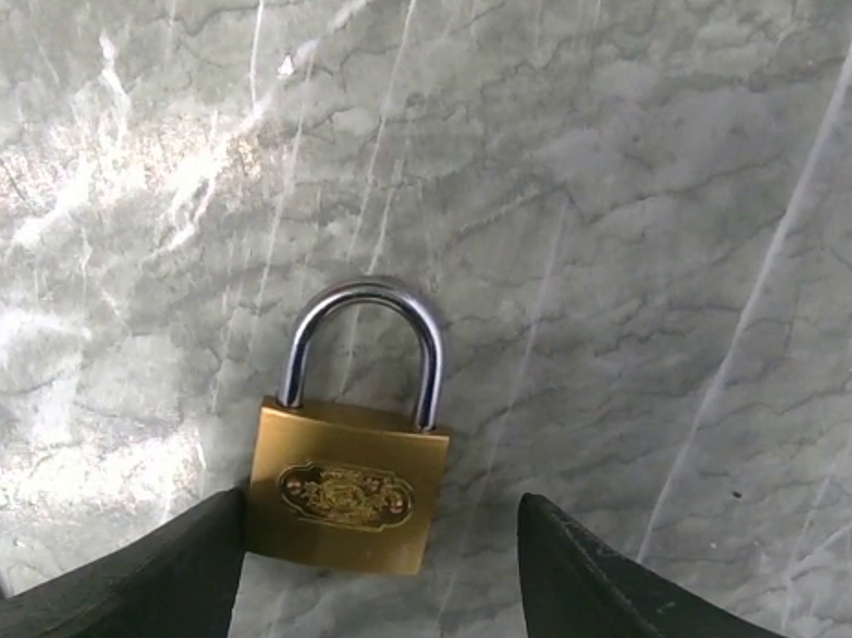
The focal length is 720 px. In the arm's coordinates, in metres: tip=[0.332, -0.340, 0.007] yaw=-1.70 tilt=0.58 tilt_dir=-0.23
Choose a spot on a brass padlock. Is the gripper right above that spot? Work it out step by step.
Brass padlock: at (345, 486)
Going straight down, the gripper lands at: (377, 507)
Error right in the image: about -0.006 m
Error up in the image: about 0.007 m
Image right, in the arm's axes = (cos(yaw), sin(yaw)) = (cos(-1.70), sin(-1.70)) = (-0.129, -0.992)
Image up, in the arm's axes = (-sin(yaw), cos(yaw)) = (0.992, -0.129)
Move = error right * image right + error up * image up = -0.006 * (-0.129, -0.992) + 0.007 * (0.992, -0.129) = (0.008, 0.005) m
Target = tip + move = (0.332, -0.340) + (0.008, 0.005) = (0.340, -0.335) m
Distance to move = sqrt(0.008^2 + 0.005^2) = 0.009 m
Lined up (within 0.02 m)? 0.009 < 0.02, so yes
